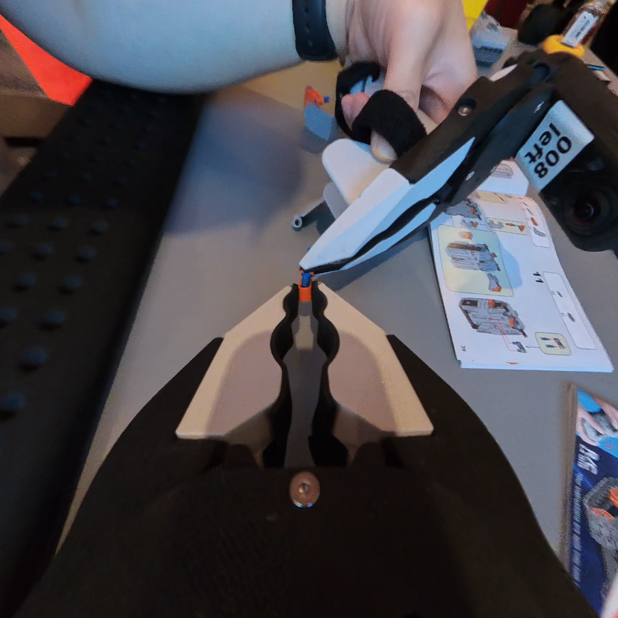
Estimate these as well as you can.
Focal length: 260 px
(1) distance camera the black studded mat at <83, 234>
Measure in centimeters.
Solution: 16.3
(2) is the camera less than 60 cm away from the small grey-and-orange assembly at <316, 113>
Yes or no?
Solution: yes
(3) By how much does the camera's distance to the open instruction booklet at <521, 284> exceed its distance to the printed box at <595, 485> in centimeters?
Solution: 6.5
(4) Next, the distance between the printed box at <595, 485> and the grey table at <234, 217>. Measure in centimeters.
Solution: 30.1
